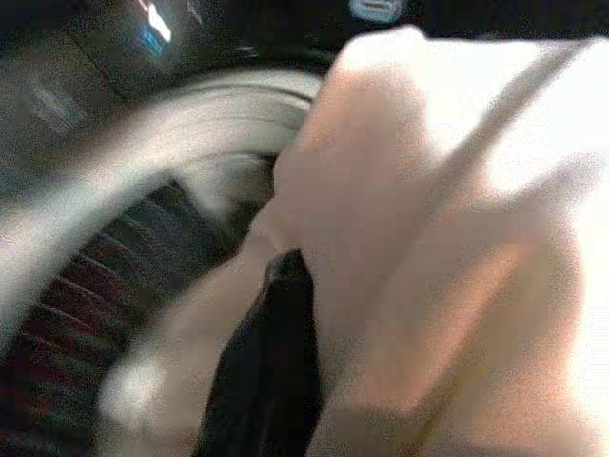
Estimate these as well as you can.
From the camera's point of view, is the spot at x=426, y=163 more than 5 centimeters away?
Yes
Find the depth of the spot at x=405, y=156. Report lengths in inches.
About 2.9 inches
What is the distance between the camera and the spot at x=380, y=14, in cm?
About 23.8 centimeters
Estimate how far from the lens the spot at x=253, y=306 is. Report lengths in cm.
About 7.6 centimeters
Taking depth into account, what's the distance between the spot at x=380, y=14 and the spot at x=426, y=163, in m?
About 0.211 meters
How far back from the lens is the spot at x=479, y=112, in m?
About 0.072 meters
